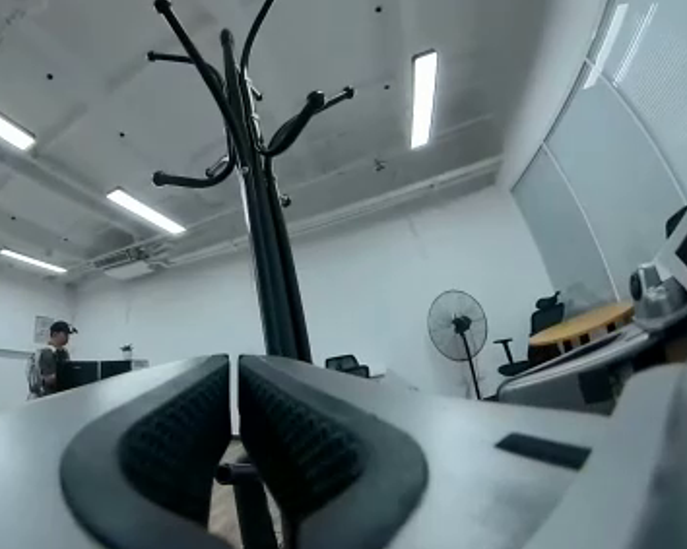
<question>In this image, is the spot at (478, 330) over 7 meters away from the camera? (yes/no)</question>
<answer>No</answer>
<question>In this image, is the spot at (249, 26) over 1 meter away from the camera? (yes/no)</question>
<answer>Yes</answer>
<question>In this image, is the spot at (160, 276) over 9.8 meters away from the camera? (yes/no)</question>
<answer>No</answer>
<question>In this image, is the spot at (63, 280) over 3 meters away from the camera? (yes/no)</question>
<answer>Yes</answer>
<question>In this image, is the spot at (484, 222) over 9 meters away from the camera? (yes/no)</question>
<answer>No</answer>
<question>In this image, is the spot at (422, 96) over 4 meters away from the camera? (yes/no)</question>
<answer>No</answer>
